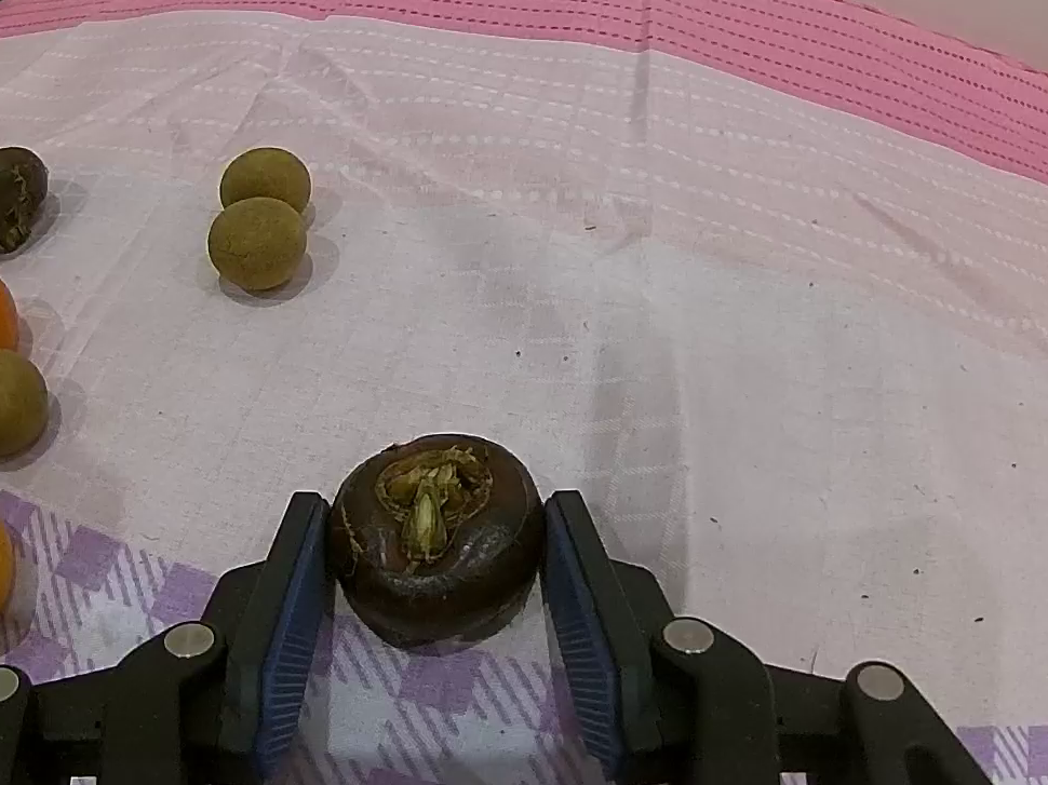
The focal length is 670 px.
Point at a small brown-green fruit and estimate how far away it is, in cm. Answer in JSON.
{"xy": [253, 238], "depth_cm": 15.8}
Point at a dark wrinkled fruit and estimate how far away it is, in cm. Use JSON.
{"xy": [439, 519], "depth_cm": 10.6}
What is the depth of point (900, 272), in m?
0.17
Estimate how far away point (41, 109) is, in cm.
24.5
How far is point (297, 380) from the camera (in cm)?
15.1
